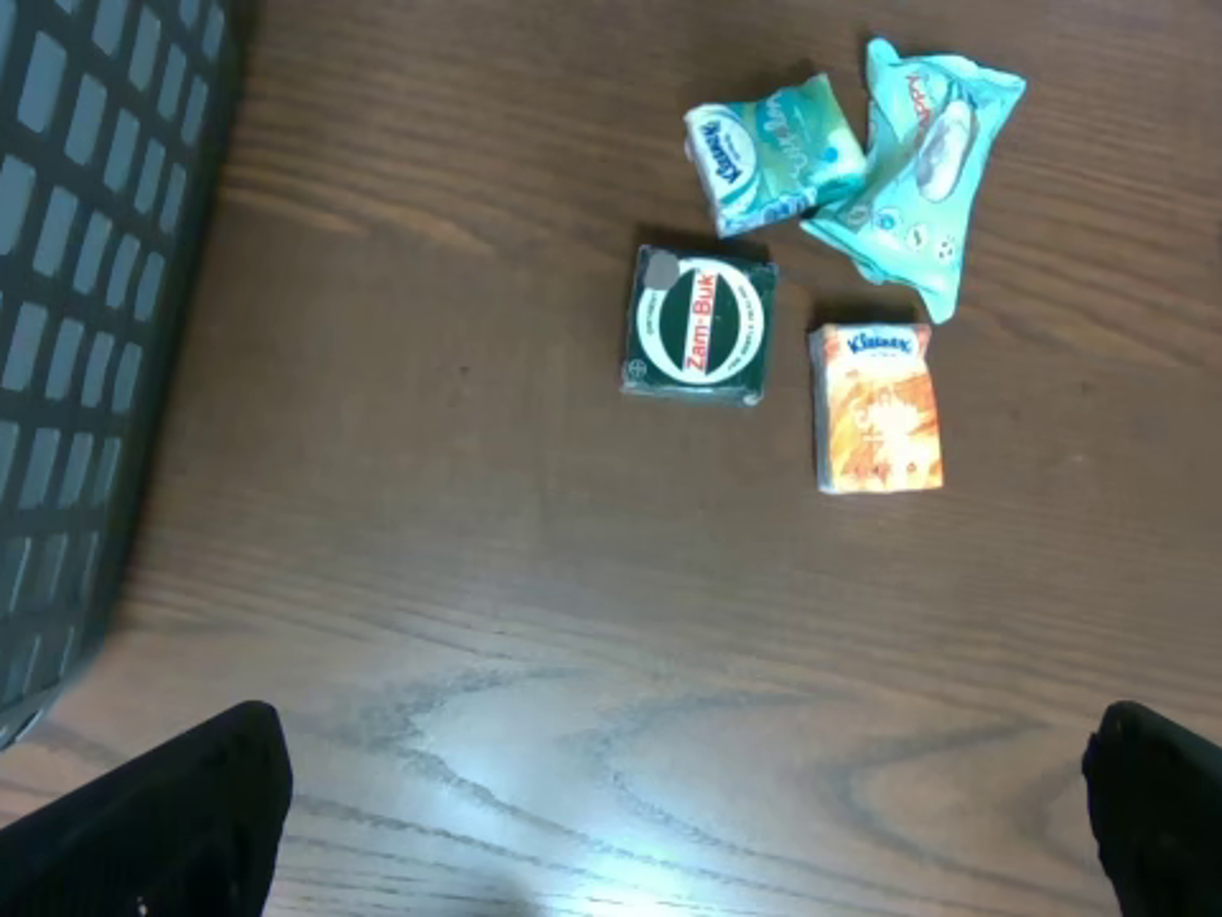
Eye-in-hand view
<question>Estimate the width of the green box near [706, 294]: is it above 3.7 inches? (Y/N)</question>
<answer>N</answer>
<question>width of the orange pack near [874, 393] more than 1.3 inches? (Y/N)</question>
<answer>Y</answer>
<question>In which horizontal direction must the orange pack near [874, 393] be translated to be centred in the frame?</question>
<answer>left</answer>
